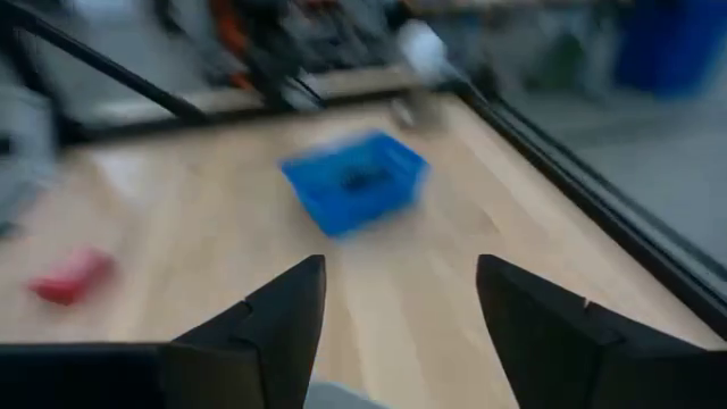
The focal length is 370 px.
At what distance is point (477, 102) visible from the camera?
62.4cm

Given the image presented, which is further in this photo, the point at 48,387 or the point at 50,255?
the point at 50,255

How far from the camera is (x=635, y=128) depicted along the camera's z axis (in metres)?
2.050

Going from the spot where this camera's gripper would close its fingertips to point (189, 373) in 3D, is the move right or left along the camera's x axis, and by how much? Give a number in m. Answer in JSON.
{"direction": "left", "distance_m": 0.029}

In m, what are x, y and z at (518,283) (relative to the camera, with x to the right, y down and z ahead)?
(0.034, 0.017, 0.082)

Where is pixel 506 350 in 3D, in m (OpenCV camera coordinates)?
(0.033, 0.034, 0.086)

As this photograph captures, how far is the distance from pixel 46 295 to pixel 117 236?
0.297 feet

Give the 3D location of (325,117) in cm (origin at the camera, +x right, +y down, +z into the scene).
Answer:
(-6.7, -15.1, 62.6)

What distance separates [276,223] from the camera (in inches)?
16.98

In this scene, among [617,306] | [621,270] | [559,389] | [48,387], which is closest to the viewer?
[48,387]

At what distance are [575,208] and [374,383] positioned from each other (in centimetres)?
30.6

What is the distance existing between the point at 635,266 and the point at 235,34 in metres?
0.506

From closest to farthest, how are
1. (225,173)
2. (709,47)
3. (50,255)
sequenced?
(50,255), (225,173), (709,47)

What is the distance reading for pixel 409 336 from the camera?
31.4 cm

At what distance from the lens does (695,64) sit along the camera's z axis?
2.261 meters

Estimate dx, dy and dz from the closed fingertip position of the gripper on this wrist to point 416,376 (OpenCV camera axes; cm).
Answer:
(3.0, 11.5, 17.8)

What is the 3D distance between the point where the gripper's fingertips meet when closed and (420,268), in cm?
26.7

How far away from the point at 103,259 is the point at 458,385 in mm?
384

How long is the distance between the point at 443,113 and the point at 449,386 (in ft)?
1.493

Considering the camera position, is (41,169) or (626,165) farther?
(626,165)

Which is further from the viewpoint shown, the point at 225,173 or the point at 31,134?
the point at 31,134

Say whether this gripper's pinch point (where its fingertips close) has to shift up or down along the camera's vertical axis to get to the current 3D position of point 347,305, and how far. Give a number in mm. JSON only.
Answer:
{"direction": "down", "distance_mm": 73}

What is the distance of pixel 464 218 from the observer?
0.421m

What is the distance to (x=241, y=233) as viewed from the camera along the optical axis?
420 mm

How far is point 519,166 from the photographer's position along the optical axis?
1.616 ft

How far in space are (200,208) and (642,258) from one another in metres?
0.490

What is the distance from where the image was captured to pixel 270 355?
62 mm
